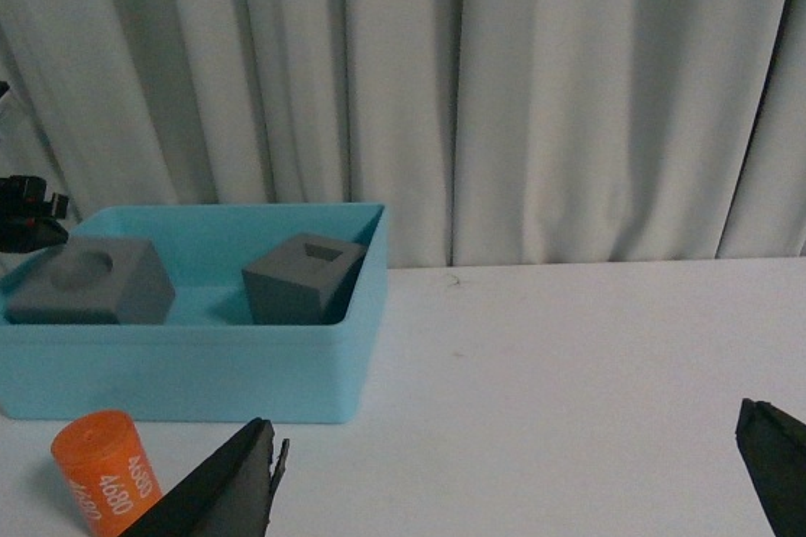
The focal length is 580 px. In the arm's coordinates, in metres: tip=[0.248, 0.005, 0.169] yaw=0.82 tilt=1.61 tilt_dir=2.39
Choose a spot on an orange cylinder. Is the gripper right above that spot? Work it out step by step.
Orange cylinder: pixel (99, 453)
Spot straight below the gripper: below the picture
Gap right in the picture ~ -0.217 m
Gap up in the picture ~ 0.182 m
Picture right, in the arm's axes = (cos(yaw), sin(yaw)) = (cos(0.82), sin(0.82)) = (0.682, 0.731)
Picture up, in the arm's axes = (-sin(yaw), cos(yaw)) = (-0.731, 0.682)
Move = gap right * picture right + gap up * picture up = -0.217 * (0.682, 0.731) + 0.182 * (-0.731, 0.682) = (-0.281, -0.035) m
Target = tip + move = (0.248, 0.005) + (-0.281, -0.035) = (-0.033, -0.030) m
Distance to move = sqrt((-0.281)**2 + (-0.035)**2) = 0.283 m
Lined up (within 0.02 m)? 0.283 >= 0.02, so no
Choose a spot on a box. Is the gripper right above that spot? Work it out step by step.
Box: pixel (138, 374)
Spot straight below the gripper: below the picture
Gap right in the picture ~ -0.248 m
Gap up in the picture ~ 0.289 m
Picture right, in the arm's axes = (cos(yaw), sin(yaw)) = (cos(0.82), sin(0.82)) = (0.682, 0.731)
Picture up, in the arm's axes = (-sin(yaw), cos(yaw)) = (-0.731, 0.682)
Move = gap right * picture right + gap up * picture up = -0.248 * (0.682, 0.731) + 0.289 * (-0.731, 0.682) = (-0.380, 0.016) m
Target = tip + move = (0.248, 0.005) + (-0.380, 0.016) = (-0.132, 0.021) m
Distance to move = sqrt((-0.380)**2 + 0.016**2) = 0.380 m
Lined up (within 0.02 m)? 0.380 >= 0.02, so no
